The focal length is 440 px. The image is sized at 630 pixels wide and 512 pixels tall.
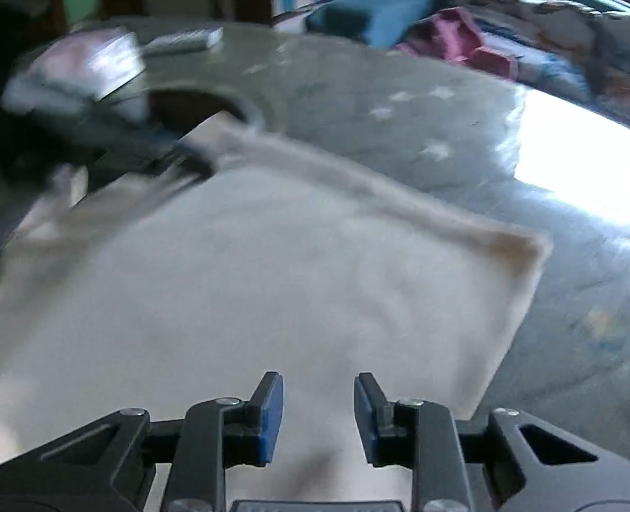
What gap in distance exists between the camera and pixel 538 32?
131.3 centimetres

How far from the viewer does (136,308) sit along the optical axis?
8.47 inches

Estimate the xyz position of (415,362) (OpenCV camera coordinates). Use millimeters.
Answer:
(46, 48, 189)

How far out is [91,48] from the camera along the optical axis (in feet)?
1.326

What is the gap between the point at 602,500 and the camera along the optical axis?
4.9cm

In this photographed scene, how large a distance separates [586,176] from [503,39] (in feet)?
4.392

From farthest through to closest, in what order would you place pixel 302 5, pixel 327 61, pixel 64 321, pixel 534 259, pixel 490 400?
1. pixel 302 5
2. pixel 327 61
3. pixel 534 259
4. pixel 64 321
5. pixel 490 400

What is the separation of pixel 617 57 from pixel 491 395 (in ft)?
5.492

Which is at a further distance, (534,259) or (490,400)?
(534,259)

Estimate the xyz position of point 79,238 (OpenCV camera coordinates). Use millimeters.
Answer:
(-156, -13, 258)

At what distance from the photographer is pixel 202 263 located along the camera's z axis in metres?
0.239

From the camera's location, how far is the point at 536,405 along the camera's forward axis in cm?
17.9

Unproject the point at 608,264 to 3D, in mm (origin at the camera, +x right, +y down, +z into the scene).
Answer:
(198, 4, 244)

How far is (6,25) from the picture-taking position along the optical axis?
0.446 ft

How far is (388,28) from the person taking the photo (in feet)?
4.082

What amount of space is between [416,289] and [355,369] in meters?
0.058

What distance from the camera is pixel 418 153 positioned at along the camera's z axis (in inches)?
13.08

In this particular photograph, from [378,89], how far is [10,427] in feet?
1.381

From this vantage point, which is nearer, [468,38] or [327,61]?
[327,61]

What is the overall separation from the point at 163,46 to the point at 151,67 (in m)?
0.055

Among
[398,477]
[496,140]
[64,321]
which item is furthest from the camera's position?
[496,140]

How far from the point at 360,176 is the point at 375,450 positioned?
235 mm

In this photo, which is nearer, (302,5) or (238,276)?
(238,276)
